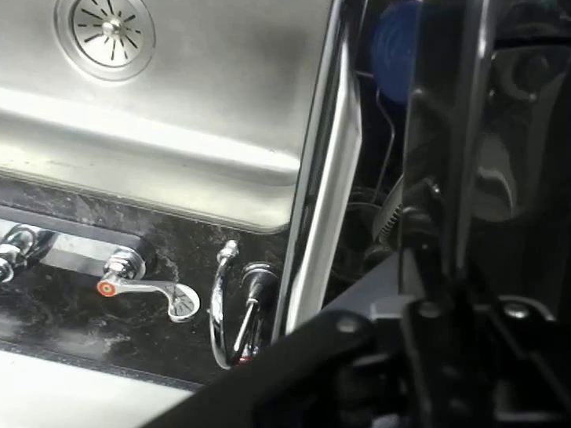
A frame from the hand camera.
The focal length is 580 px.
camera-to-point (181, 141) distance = 70 centimetres
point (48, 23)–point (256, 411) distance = 69 centimetres
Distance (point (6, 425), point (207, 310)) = 20 centimetres
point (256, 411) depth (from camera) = 9 centimetres
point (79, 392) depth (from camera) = 56 centimetres
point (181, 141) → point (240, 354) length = 27 centimetres
